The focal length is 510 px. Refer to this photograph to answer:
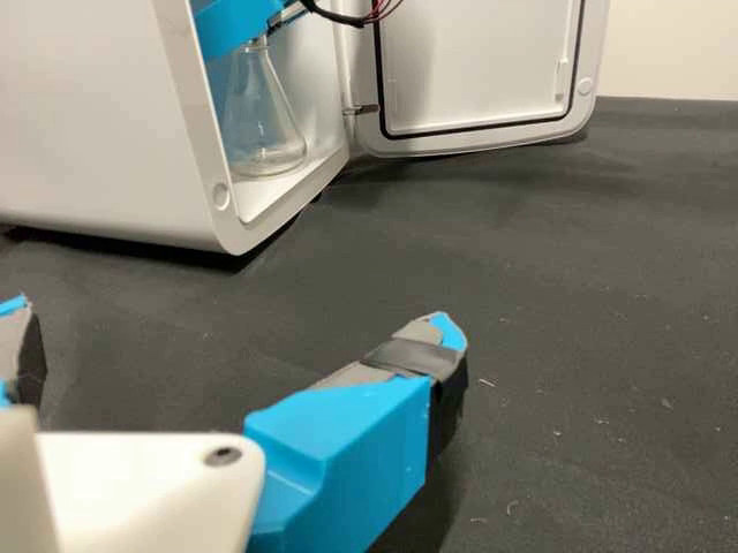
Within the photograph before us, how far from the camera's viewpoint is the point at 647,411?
239mm

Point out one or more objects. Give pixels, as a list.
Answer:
- clear glass conical flask (263, 114)

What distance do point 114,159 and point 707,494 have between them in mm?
369

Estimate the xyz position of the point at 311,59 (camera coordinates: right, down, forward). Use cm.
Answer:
(-5.3, -21.3, 50.5)

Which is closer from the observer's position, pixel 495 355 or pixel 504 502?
pixel 504 502

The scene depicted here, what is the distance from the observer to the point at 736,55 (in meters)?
0.617

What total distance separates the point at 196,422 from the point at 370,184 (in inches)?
12.33

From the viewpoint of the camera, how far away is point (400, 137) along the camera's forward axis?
1.778 ft

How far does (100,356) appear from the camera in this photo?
30.3 centimetres

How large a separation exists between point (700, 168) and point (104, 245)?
52.6cm

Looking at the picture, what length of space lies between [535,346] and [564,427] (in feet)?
0.190

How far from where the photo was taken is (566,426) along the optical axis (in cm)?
23.4

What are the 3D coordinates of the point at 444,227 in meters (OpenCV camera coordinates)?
(0.063, -0.041, 0.415)

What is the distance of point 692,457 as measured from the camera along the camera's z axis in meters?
0.216

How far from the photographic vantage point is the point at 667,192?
439 mm

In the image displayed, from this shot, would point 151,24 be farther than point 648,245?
No

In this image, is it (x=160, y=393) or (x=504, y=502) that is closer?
(x=504, y=502)

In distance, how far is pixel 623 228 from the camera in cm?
39.1
